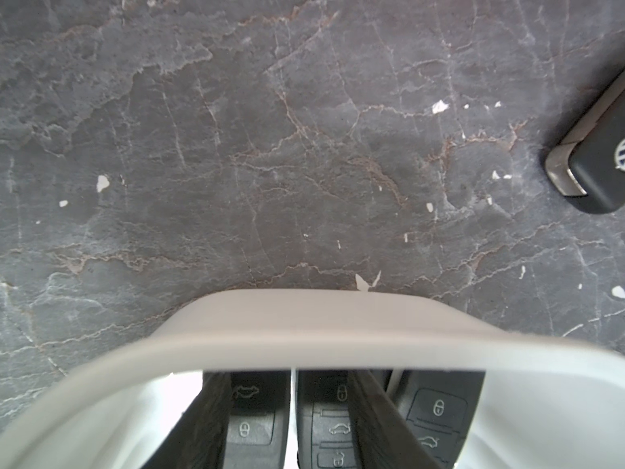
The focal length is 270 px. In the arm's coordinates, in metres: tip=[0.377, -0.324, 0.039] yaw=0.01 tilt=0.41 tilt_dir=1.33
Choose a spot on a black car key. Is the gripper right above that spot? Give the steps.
Black car key: at (255, 442)
Going straight down, the gripper lands at: (289, 385)
Gap right in the image: about -0.012 m
Gap up in the image: about -0.017 m
Image right, in the arm's axes = (cos(yaw), sin(yaw)) = (cos(0.01), sin(0.01)) = (1.000, 0.010)
Image up, in the arm's axes = (-sin(yaw), cos(yaw)) = (-0.010, 1.000)
Move = gap right * image right + gap up * image up = -0.012 * (1.000, 0.010) + (-0.017) * (-0.010, 1.000) = (-0.012, -0.017) m
Goal = tip + move = (0.377, -0.324) + (-0.012, -0.017) = (0.365, -0.341) m
Length of the move = sqrt((-0.012)^2 + (-0.017)^2) = 0.021 m
Lined up (within 0.02 m)? 0.021 >= 0.02, so no
